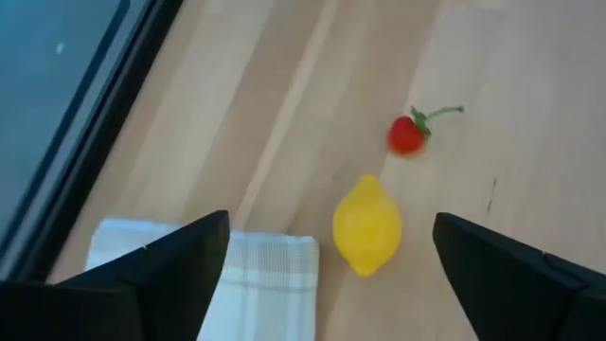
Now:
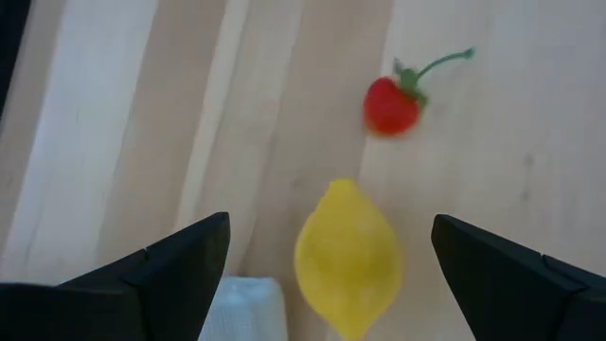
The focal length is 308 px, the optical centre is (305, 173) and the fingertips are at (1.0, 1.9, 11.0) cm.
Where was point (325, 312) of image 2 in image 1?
[349, 257]
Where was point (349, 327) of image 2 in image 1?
[363, 267]
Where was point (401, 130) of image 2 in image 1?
[412, 152]
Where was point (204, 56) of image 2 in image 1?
[283, 84]
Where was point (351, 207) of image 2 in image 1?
[373, 193]
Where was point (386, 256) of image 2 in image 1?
[392, 227]
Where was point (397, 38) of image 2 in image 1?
[417, 88]
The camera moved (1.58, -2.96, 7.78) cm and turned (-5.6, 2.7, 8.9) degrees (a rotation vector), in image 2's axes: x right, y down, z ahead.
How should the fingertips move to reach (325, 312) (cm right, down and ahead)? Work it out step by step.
In image 1: (349, 257)
Lens distortion: small
Corrected for the turn = (349, 257) rotated by (5.6, -2.7, -8.9) degrees = (343, 219)
Parallax in y = 219 - 312 = -93 px
Pixels from centre = 219 - 173 = 46 px
Depth = (focal length · move down - pixels from centre · move ahead) / parallax = (308 · (-2.96) - 46 · 7.78) / (-93) = (-911.68 - 357.88) / (-93) = -1269.56 / (-93) = 13.7 cm
Right of the camera = (x - centre x) · depth / focal length = (325 - 305) · 13.7 / 308 = 0.9 cm
Down from the camera = (y - centre y) · depth / focal length = (312 - 173) · 13.7 / 308 = 6.2 cm
Offset = (right, down, depth) - fingertips = (0.9, 6.2, 13.7) - (1.0, 1.9, 11.0) = (-0.1, 4.3, 2.7) cm
If I closed now, would that point be between the fingertips? no
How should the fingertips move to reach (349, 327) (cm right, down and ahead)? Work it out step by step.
In image 1: (363, 267)
Lens distortion: small
Corrected for the turn = (363, 267) rotated by (5.6, -2.7, -8.9) degrees = (358, 226)
Parallax in y = 226 - 327 = -101 px
Pixels from centre = 226 - 173 = 53 px
Depth = (focal length · move down - pixels from centre · move ahead) / parallax = (308 · (-2.96) - 53 · 7.78) / (-101) = (-911.68 - 412.34) / (-101) = -1324.02 / (-101) = 13.1 cm
Right of the camera = (x - centre x) · depth / focal length = (349 - 305) · 13.1 / 308 = 1.9 cm
Down from the camera = (y - centre y) · depth / focal length = (327 - 173) · 13.1 / 308 = 6.5 cm
Offset = (right, down, depth) - fingertips = (1.9, 6.5, 13.1) - (1.0, 1.9, 11.0) = (0.9, 4.6, 2.1) cm
If I closed now, would that point be between the fingertips? no
